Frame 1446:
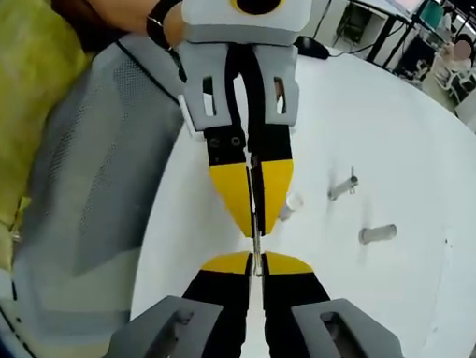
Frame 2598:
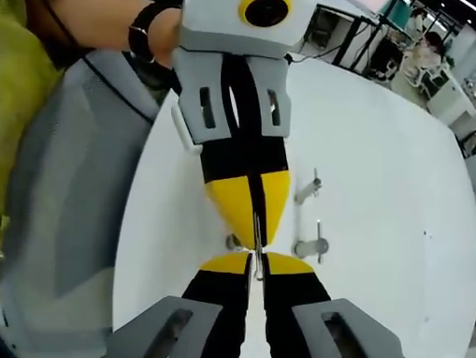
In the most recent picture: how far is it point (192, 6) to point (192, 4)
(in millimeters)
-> 1 millimetre
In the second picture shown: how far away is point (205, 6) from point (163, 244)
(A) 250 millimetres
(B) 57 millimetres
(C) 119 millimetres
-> (A)
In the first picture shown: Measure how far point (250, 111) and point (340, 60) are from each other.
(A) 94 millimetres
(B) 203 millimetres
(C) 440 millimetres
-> (C)
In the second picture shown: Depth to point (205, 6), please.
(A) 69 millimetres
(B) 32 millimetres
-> (A)
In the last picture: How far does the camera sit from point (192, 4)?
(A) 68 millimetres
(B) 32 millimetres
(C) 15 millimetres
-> (A)
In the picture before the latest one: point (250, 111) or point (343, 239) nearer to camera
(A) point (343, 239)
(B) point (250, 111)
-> (B)
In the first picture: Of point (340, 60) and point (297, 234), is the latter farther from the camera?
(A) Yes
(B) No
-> (B)
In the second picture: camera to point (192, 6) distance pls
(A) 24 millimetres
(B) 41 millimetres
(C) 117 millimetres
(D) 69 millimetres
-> (D)
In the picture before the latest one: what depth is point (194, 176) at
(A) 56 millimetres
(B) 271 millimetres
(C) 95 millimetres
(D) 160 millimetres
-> (B)
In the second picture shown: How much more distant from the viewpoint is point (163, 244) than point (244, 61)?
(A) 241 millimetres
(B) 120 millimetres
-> (B)
